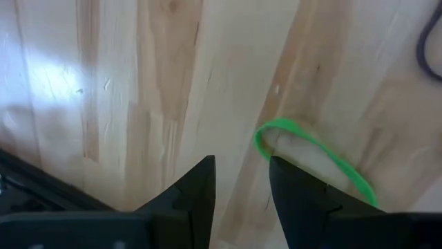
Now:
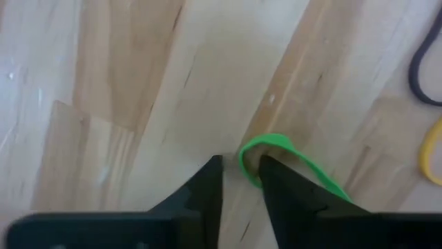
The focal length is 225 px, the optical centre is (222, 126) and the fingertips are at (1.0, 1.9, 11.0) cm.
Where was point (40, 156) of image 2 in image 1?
[125, 139]
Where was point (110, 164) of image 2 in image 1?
[165, 145]
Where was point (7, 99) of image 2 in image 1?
[106, 103]
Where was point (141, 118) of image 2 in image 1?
[181, 111]
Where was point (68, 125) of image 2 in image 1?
[138, 117]
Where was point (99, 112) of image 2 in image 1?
[154, 108]
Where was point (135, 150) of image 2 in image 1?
[180, 134]
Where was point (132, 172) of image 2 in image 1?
[180, 150]
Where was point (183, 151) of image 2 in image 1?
[212, 133]
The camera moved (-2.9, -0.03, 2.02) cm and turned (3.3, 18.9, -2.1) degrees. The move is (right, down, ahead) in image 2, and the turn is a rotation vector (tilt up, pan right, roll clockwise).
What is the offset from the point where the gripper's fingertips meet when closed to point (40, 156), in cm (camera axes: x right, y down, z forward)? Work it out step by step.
Match in image 1: (125, 139)
Lens distortion: small
Without the rotation = (125, 139) rotated by (-3.3, -18.9, 2.1) degrees = (16, 151)
Parallax in x = 16 - 40 = -24 px
Pixels from centre = 16 - 222 = -206 px
Depth = (focal length * move right - pixels from centre * move ahead) / parallax = (225 * (-2.9) - (-206) * 2.02) / (-24) = (-652.5 - (-416.12)) / (-24) = -236.38 / (-24) = 9.8 cm
Right of the camera = (x - centre x) * depth / focal length = (40 - 222) * 9.8 / 225 = -7.9 cm
Down from the camera = (y - centre y) * depth / focal length = (156 - 126) * 9.8 / 225 = 1.3 cm
From the fingertips = (right, down, depth) - fingertips = (-7.9, 1.3, 9.8) - (1.0, 1.9, 11.0) = (-8.9, -0.6, -1.2) cm
If I closed now, would that point be between the fingertips? no
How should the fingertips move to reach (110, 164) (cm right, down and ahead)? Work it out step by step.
Match in image 1: (165, 145)
Lens distortion: small
Without the rotation = (165, 145) rotated by (-3.3, -18.9, 2.1) degrees = (73, 158)
Parallax in x = 73 - 110 = -37 px
Pixels from centre = 73 - 222 = -149 px
Depth = (focal length * move right - pixels from centre * move ahead) / parallax = (225 * (-2.9) - (-149) * 2.02) / (-37) = (-652.5 - (-300.98)) / (-37) = -351.52 / (-37) = 9.5 cm
Right of the camera = (x - centre x) * depth / focal length = (110 - 222) * 9.5 / 225 = -4.7 cm
Down from the camera = (y - centre y) * depth / focal length = (164 - 126) * 9.5 / 225 = 1.6 cm
From the fingertips = (right, down, depth) - fingertips = (-4.7, 1.6, 9.5) - (1.0, 1.9, 11.0) = (-5.7, -0.3, -1.5) cm
If I closed now, would that point be between the fingertips? no
